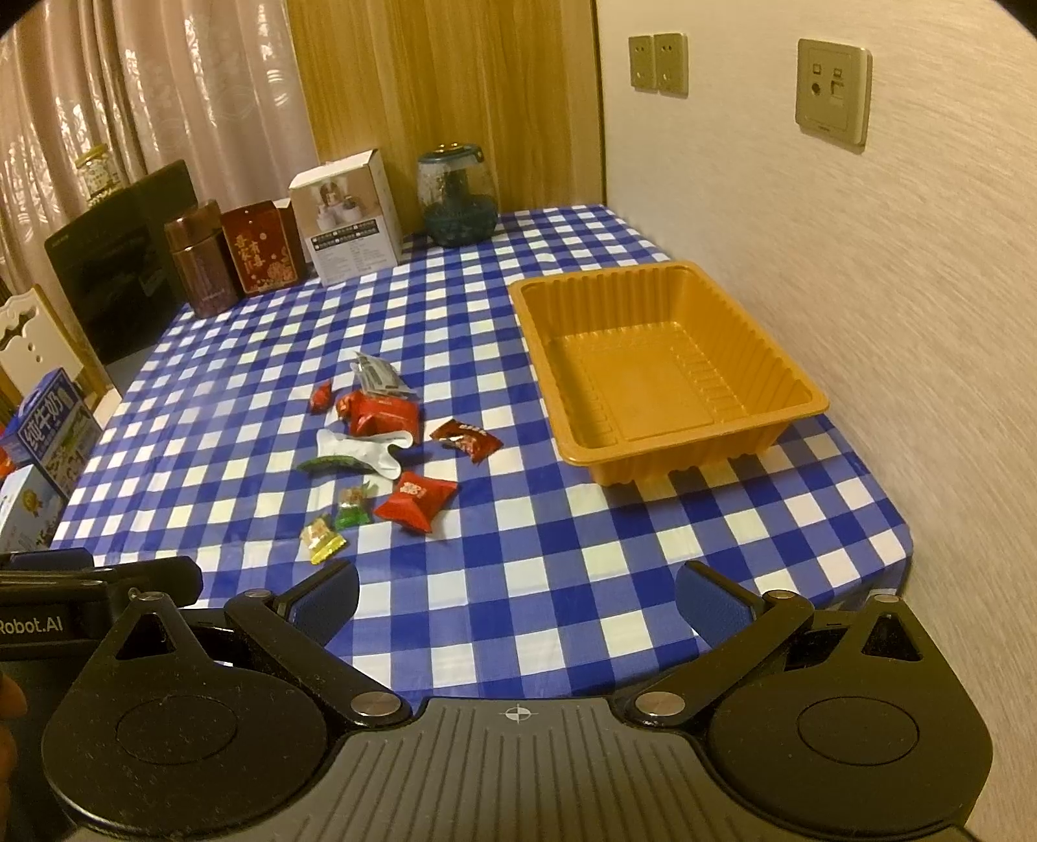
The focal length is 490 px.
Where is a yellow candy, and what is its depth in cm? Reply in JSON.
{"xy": [319, 538], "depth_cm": 35.6}
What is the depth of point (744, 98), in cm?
36.4
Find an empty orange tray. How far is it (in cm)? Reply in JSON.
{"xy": [687, 460], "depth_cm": 36.2}
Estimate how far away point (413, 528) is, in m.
0.351
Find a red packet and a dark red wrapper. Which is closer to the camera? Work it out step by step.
Red packet: pixel (415, 500), depth ≈ 35.3 cm
Dark red wrapper: pixel (467, 439), depth ≈ 41.3 cm
Comparison: 35.3 < 41.3
Answer: red packet
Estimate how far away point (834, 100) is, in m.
0.248
